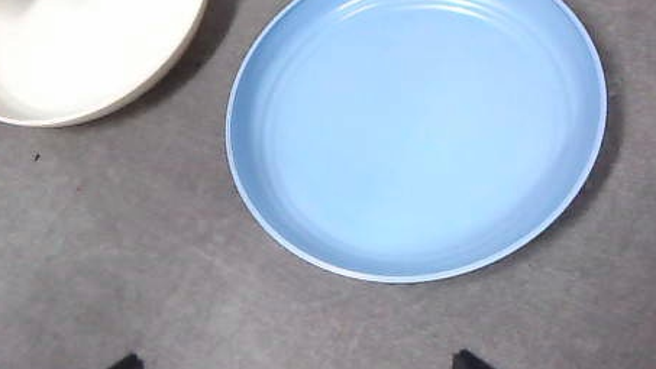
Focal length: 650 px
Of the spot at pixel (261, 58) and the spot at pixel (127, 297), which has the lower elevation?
It's the spot at pixel (127, 297).
